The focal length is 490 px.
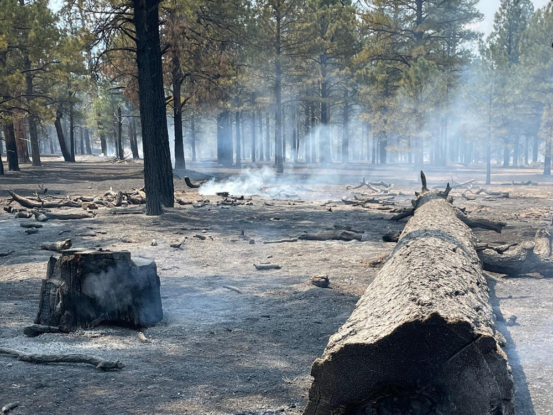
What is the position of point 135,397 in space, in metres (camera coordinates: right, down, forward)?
(-0.93, 1.25, 3.23)

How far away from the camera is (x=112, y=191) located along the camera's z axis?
58.1 ft

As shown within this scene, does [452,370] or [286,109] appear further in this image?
[286,109]

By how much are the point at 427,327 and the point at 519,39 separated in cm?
4588

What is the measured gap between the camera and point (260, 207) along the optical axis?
14.7m

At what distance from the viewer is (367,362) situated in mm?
2623

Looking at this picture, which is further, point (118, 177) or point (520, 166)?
point (520, 166)

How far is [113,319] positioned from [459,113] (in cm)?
3432

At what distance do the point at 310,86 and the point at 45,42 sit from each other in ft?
71.6

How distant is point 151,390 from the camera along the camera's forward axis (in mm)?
3338

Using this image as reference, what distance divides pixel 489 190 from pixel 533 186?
13.0 ft

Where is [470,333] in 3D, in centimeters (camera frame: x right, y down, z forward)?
(100, 65, 252)

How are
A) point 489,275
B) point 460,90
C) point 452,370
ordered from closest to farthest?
point 452,370
point 489,275
point 460,90

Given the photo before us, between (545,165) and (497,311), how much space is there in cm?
3128

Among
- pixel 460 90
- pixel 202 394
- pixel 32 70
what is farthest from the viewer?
pixel 460 90

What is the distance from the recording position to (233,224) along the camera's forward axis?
11.5 m

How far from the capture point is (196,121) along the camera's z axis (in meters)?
52.2

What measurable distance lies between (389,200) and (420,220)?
1011cm

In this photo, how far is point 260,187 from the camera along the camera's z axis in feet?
71.0

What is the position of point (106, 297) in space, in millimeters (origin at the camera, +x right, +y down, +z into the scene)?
(-1602, 847, 4625)

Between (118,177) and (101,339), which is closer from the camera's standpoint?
(101,339)

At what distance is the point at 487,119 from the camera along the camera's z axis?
82.7 feet

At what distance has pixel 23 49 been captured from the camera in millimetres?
21828
